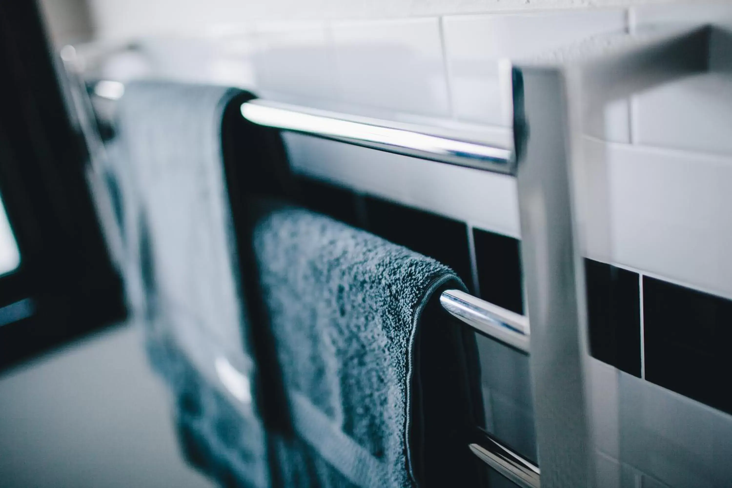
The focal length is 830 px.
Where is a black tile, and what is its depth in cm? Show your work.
Location: (614, 314)
Edges: (604, 263), (623, 370)
Apparent size = √((623 - 604)² + (370 - 263)²) = 109 px
Real size ≈ 9.0 cm
Depth = focal length · real size / apparent size = 830 · 9.0 / 109 = 68.5 cm
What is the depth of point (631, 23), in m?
0.592
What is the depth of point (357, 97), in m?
0.864
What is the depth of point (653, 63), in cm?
54.2
